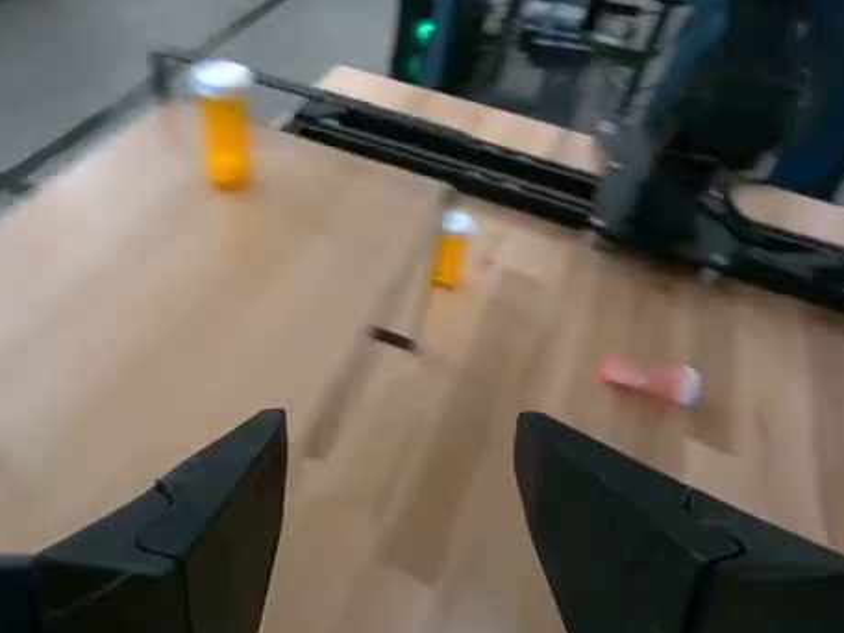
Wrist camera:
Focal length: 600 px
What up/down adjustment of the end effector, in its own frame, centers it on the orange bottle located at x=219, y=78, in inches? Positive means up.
2.9
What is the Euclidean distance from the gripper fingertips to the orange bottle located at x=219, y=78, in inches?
9.7
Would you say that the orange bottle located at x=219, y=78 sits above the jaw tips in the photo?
yes
